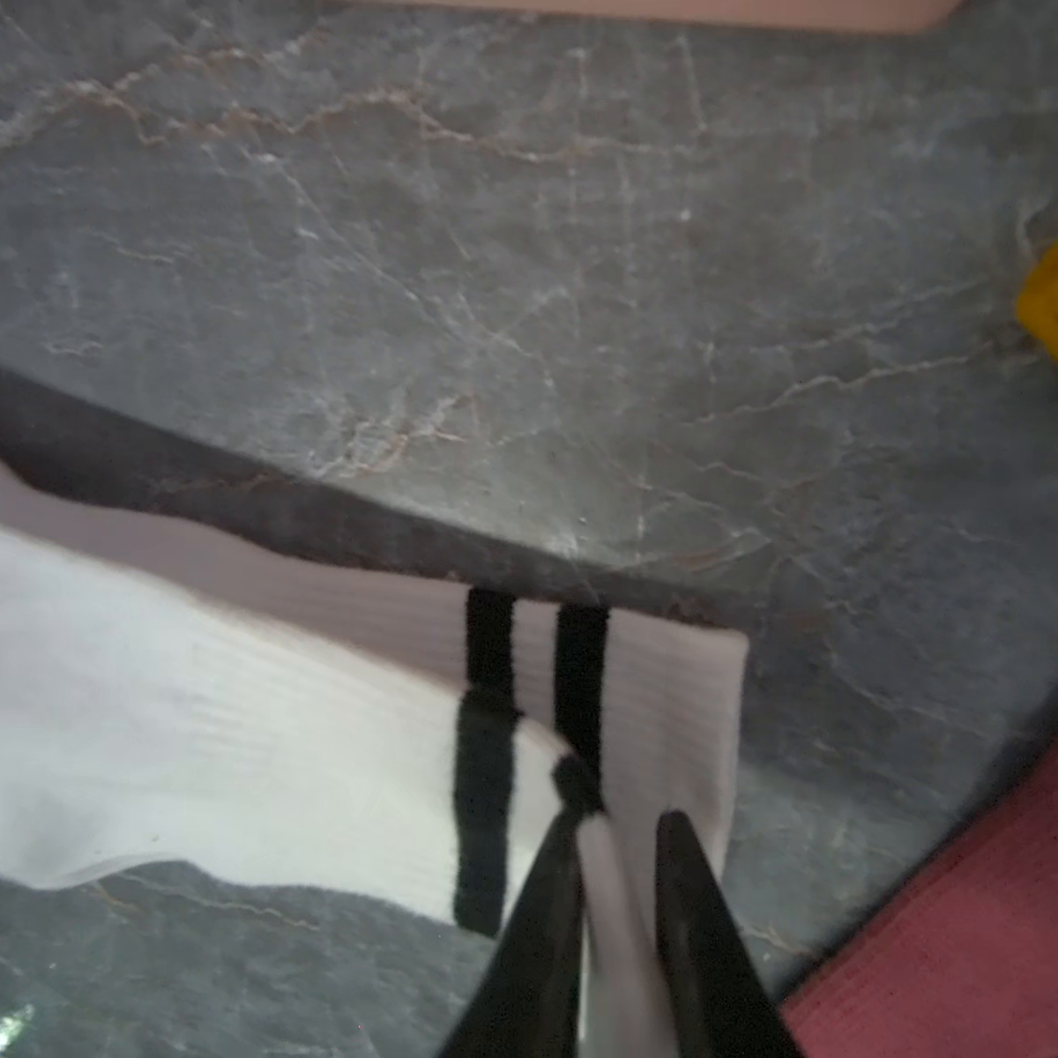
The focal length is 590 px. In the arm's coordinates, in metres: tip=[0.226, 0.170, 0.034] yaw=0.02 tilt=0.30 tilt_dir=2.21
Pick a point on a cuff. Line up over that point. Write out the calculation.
Cuff: at (641, 715)
Spot straight below the gripper: (616, 852)
Error right in the picture ~ 0.001 m
Error up in the picture ~ 0.011 m
Picture right, in the arm's axes = (cos(yaw), sin(yaw)) = (cos(0.02), sin(0.02)) = (1.000, 0.020)
Picture up, in the arm's axes = (-sin(yaw), cos(yaw)) = (-0.020, 1.000)
Move = error right * picture right + error up * picture up = 0.001 * (1.000, 0.020) + 0.011 * (-0.020, 1.000) = (0.001, 0.011) m
Goal = tip + move = (0.226, 0.170) + (0.001, 0.011) = (0.227, 0.181) m
Distance to move = sqrt(0.001**2 + 0.011**2) = 0.011 m
Lined up before moving (within 0.02 m)? 0.011 < 0.02, so yes
